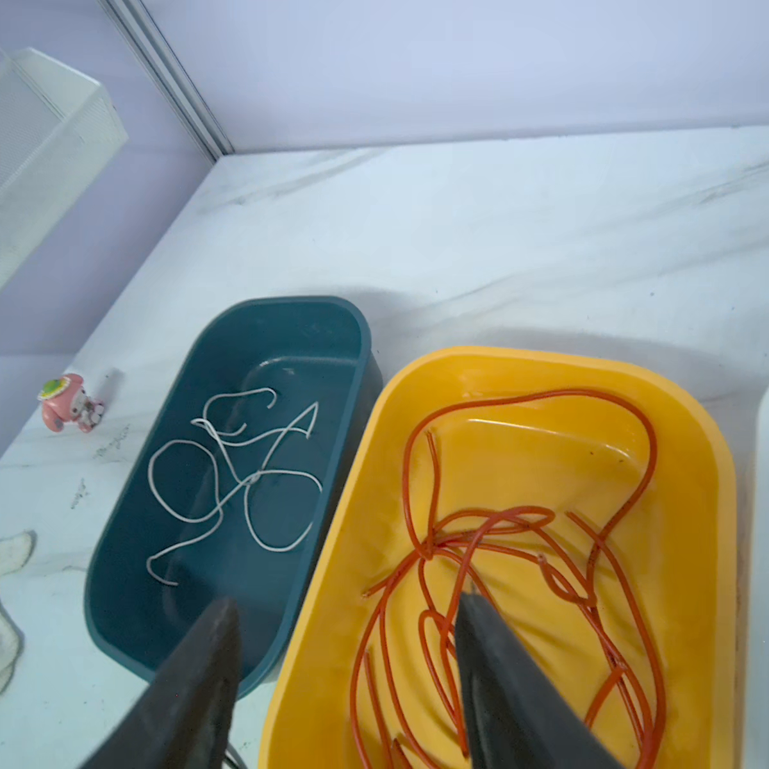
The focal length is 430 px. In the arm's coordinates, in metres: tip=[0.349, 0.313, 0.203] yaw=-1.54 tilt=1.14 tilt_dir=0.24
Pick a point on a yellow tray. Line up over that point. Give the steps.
Yellow tray: pixel (561, 452)
Spot straight below the gripper: (479, 669)
Gap right in the image ≈ 0.069 m
Gap up in the image ≈ 0.100 m
Image right, in the arm's axes = (cos(yaw), sin(yaw)) = (cos(-1.54), sin(-1.54)) = (0.031, -1.000)
Image up, in the arm's axes = (-sin(yaw), cos(yaw)) = (1.000, 0.031)
Move = gap right * image right + gap up * image up = 0.069 * (0.031, -1.000) + 0.100 * (1.000, 0.031) = (0.102, -0.066) m
Target = tip + move = (0.349, 0.313) + (0.102, -0.066) = (0.451, 0.247) m
Distance to move = sqrt(0.102^2 + (-0.066)^2) = 0.121 m
Lined up before moving (within 0.02 m)? 0.121 >= 0.02, so no
